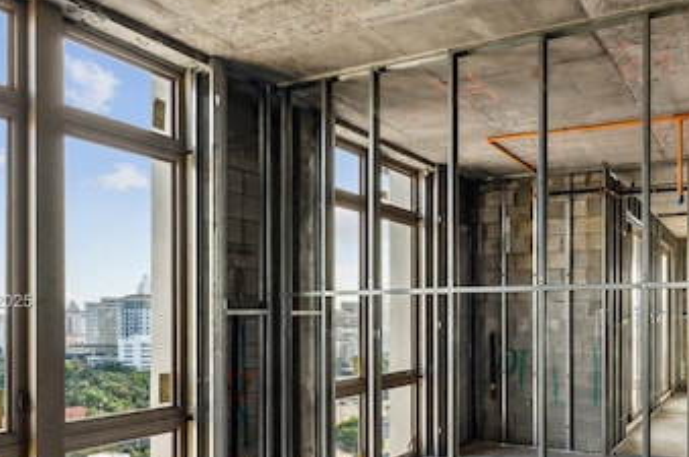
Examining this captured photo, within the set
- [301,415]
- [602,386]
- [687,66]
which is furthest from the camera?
[602,386]

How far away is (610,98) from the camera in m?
5.31

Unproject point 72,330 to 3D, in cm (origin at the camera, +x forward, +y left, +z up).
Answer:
(398, 159, -62)

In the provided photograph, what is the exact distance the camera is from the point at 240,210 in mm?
5081

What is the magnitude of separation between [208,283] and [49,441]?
150 centimetres

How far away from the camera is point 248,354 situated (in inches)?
198

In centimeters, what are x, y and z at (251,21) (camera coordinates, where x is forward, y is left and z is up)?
(435, 56, 129)

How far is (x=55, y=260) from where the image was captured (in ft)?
12.8

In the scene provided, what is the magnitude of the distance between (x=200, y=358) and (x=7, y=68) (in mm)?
2129

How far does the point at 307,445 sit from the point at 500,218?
4344 mm

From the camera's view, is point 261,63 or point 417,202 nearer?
point 261,63

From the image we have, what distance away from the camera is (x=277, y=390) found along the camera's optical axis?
516cm

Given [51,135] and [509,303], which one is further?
[509,303]

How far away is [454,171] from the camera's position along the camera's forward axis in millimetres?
4432

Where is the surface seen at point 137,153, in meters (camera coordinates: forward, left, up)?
(4.60, 1.36, 0.48)

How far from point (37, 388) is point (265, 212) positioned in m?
2.15

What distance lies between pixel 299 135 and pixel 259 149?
0.50m

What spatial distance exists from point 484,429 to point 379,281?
14.0ft

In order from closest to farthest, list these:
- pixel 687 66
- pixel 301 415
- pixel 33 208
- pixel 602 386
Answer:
pixel 33 208
pixel 687 66
pixel 301 415
pixel 602 386

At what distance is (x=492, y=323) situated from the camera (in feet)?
27.4

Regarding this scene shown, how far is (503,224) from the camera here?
8.39 m

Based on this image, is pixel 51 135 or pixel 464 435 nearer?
pixel 51 135

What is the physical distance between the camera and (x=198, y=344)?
4719 mm
